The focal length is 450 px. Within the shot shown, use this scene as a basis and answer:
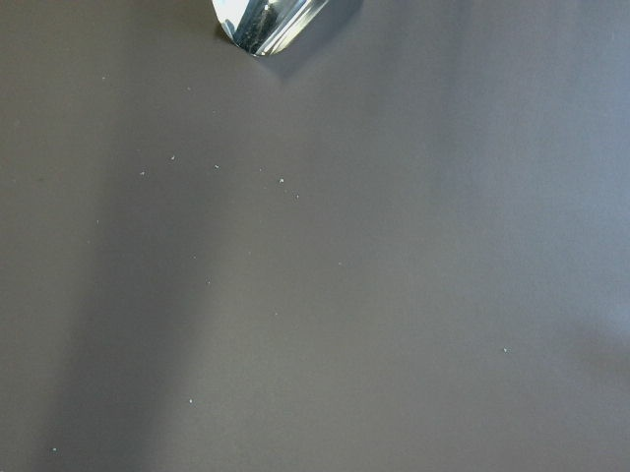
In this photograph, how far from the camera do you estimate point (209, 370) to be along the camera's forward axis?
36.1cm

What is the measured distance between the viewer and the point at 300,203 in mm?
363

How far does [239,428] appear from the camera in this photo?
36.2 cm

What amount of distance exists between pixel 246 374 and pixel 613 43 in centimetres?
40.2

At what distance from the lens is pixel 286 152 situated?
1.189ft

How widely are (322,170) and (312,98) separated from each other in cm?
5.8

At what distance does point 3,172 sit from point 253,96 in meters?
0.20

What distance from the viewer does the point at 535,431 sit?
14.59 inches

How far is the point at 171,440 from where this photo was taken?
0.36 metres

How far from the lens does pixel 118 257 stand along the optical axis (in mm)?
358

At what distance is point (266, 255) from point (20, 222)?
0.19 metres

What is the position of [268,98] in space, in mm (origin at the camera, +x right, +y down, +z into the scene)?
(-38, -108, 362)

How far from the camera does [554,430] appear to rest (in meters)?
0.37

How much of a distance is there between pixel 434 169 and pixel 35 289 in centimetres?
32.9

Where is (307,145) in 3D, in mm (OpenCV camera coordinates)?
(-7, -72, 363)

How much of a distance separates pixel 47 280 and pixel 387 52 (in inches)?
12.74

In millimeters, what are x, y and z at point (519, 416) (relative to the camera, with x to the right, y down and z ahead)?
(165, 148, 370)

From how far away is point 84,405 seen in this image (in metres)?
0.36
